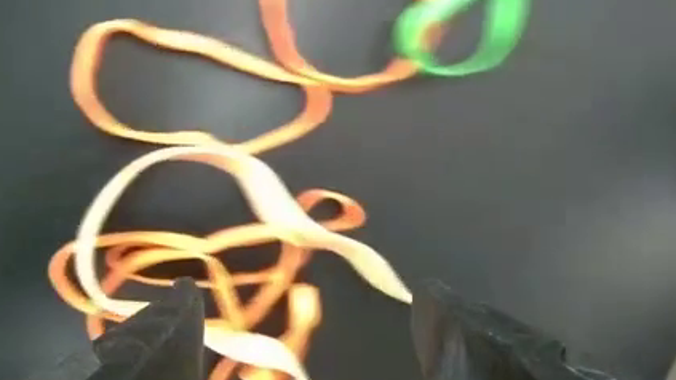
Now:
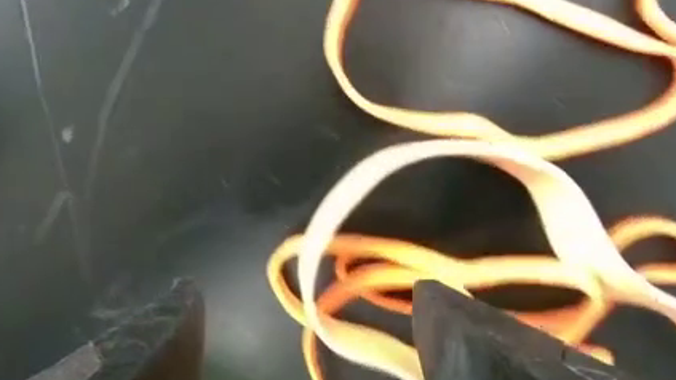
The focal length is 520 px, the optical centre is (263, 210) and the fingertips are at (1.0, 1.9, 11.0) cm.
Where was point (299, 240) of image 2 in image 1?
[74, 240]
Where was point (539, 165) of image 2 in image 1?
[245, 159]
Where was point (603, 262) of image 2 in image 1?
[297, 222]
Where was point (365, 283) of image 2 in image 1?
[132, 266]
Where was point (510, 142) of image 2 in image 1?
[221, 146]
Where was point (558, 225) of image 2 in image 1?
[263, 200]
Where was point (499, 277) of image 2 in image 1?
[229, 243]
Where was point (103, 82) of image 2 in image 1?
out of view
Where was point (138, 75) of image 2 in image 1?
out of view
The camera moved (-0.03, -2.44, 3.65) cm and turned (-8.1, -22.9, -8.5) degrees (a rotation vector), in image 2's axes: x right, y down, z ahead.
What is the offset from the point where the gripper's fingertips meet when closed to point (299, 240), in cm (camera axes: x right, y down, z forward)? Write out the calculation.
Match in image 1: (74, 240)
Lens distortion: small
Without the rotation = (74, 240) rotated by (8.1, 22.9, 8.5) degrees = (292, 154)
Disparity in y = 154 − 240 = -86 px
Pixels from centre = 154 − 210 = -56 px
Depth = (focal length × move down − pixels from centre × move ahead) ÷ disparity = (520 × (-2.44) − (-56) × 3.65) ÷ (-86) = (-1268.8 − (-204.4)) ÷ (-86) = -1064.4 ÷ (-86) = 12.4 cm
Right of the camera = (x − centre x) × depth ÷ focal length = (299 − 263) × 12.4 ÷ 520 = 0.9 cm
Down from the camera = (y − centre y) × depth ÷ focal length = (240 − 210) × 12.4 ÷ 520 = 0.7 cm
Offset = (right, down, depth) − fingertips = (0.9, 0.7, 12.4) − (1.0, 1.9, 11.0) = (-0.1, -1.2, 1.4) cm
Between the fingers? no
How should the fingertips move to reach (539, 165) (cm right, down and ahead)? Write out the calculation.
Match in image 1: (245, 159)
Lens distortion: small
Without the rotation = (245, 159) rotated by (8.1, 22.9, 8.5) degrees = (479, 90)
Disparity in y = 90 − 165 = -75 px
Pixels from centre = 90 − 210 = -120 px
Depth = (focal length × move down − pixels from centre × move ahead) ÷ disparity = (520 × (-2.44) − (-120) × 3.65) ÷ (-75) = (-1268.8 − (-438)) ÷ (-75) = -830.8 ÷ (-75) = 11.1 cm
Right of the camera = (x − centre x) × depth ÷ focal length = (539 − 263) × 11.1 ÷ 520 = 5.9 cm
Down from the camera = (y − centre y) × depth ÷ focal length = (165 − 210) × 11.1 ÷ 520 = -1.0 cm
Offset = (right, down, depth) − fingertips = (5.9, -1.0, 11.1) − (1.0, 1.9, 11.0) = (4.9, -2.9, 0.1) cm
Between the fingers? no
